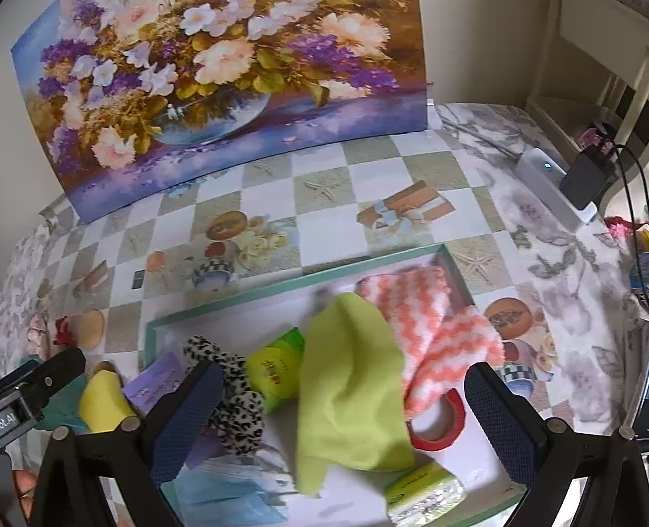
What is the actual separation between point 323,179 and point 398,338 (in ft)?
0.69

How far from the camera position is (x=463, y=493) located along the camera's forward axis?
11.6cm

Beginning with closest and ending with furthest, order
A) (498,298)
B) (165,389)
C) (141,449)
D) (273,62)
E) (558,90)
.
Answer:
1. (141,449)
2. (165,389)
3. (498,298)
4. (273,62)
5. (558,90)

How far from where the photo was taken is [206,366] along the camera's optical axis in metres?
0.09

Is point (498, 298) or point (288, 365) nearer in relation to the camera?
point (288, 365)

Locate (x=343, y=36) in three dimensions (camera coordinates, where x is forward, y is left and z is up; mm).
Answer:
(261, -18, 264)

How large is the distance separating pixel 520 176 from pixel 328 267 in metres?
0.26

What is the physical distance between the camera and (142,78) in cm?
26.1

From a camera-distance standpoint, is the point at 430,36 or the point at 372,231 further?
the point at 430,36

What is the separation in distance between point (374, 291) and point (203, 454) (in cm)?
19.8

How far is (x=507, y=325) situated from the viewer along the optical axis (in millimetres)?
219

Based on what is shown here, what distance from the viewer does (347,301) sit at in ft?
0.68

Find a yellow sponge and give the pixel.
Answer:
(101, 400)

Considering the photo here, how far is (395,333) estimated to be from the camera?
19.1 cm

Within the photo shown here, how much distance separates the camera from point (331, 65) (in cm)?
28.7

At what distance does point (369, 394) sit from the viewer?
0.17m

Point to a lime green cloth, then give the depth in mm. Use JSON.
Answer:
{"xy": [350, 398], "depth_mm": 168}

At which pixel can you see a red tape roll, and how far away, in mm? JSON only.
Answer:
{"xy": [440, 422], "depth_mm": 190}

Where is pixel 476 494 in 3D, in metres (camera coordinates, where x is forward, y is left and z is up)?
(0.154, -0.119, -0.183)

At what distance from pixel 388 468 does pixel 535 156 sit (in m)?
0.37

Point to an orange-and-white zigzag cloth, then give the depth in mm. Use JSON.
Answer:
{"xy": [426, 322], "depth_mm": 187}
